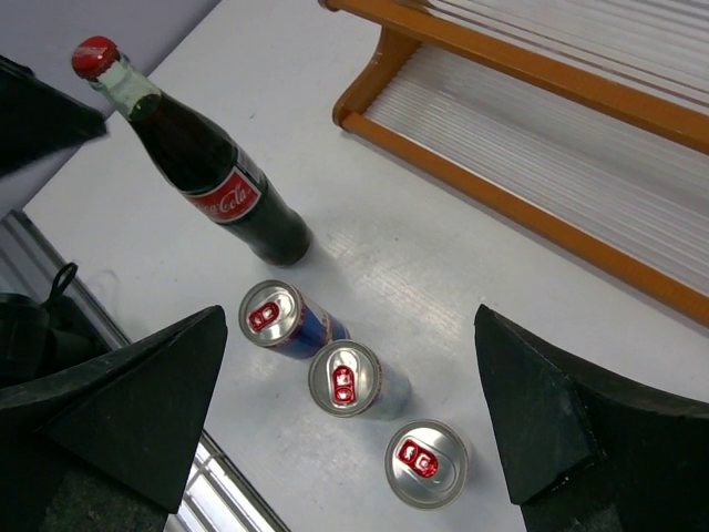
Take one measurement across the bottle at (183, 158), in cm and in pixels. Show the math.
Physical size ≈ 5.5 cm
Edges: (165, 177), (216, 125)
Size in pixels = √((216 - 165)² + (177 - 125)²) = 73 px
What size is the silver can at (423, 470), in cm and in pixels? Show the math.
Physical size ≈ 5.2 cm
Edges: (407, 503), (446, 425)
Size in pixels = √((446 - 407)² + (503 - 425)²) = 87 px
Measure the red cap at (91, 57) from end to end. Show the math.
Physical size ≈ 2.7 cm
Edges: (76, 73), (110, 40)
Size in pixels = √((110 - 76)² + (73 - 40)²) = 47 px
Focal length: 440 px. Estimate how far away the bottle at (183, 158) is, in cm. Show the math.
Depth = focal length × physical size / size in pixels = 440 × 5.5 / 73 = 33.2 cm
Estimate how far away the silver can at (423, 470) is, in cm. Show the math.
Depth = focal length × physical size / size in pixels = 440 × 5.2 / 87 = 26.3 cm
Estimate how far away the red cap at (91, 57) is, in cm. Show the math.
Depth = focal length × physical size / size in pixels = 440 × 2.7 / 47 = 25.3 cm
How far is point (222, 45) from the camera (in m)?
0.65
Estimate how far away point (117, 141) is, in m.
0.64
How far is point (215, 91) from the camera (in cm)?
62.0
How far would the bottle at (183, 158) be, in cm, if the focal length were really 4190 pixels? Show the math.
Depth = focal length × physical size / size in pixels = 4190 × 5.5 / 73 = 315.7 cm
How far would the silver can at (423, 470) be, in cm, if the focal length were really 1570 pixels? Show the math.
Depth = focal length × physical size / size in pixels = 1570 × 5.2 / 87 = 93.8 cm
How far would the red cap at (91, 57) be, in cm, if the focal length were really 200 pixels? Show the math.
Depth = focal length × physical size / size in pixels = 200 × 2.7 / 47 = 11.5 cm
